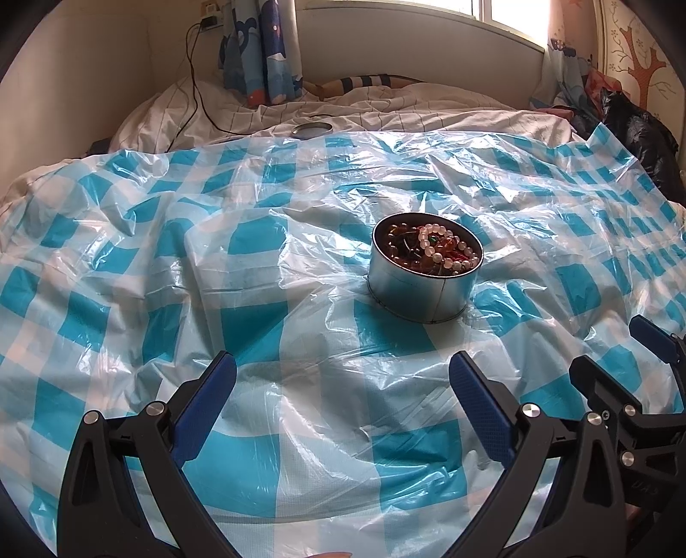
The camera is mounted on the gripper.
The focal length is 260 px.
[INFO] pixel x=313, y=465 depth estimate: 4.8 in
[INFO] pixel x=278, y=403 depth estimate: 6.2 in
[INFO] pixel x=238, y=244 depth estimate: 9.3 in
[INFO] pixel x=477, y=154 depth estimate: 16.3 in
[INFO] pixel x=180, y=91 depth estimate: 19.9 in
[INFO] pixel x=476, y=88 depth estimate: 31.2 in
